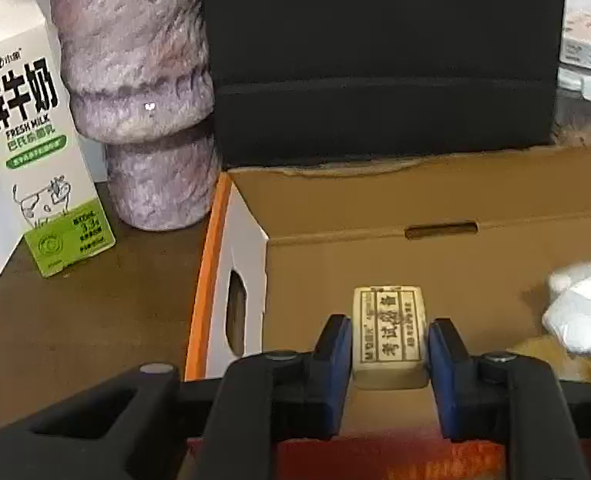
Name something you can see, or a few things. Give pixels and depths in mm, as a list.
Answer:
- milk carton (25, 130): 389 mm

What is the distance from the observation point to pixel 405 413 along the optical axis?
320 millimetres

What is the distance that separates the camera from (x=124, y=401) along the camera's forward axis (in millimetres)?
91

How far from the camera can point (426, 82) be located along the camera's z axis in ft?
1.276

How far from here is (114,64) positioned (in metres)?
0.383

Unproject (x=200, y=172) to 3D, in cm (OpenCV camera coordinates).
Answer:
(-8.0, -5.5, 47.7)

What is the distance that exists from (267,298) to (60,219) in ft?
0.597

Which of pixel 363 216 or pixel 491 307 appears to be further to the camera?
pixel 363 216

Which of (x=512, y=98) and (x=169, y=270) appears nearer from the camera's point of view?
(x=512, y=98)

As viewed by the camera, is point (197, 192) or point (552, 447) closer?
point (552, 447)

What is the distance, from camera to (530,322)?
36.1 centimetres

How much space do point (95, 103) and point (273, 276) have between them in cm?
18.6

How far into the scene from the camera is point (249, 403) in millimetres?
87

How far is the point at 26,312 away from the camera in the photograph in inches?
16.76

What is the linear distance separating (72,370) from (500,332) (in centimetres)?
29.3

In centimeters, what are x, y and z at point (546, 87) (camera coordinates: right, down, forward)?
(18.0, -10.9, 37.5)

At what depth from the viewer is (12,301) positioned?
43.6 cm
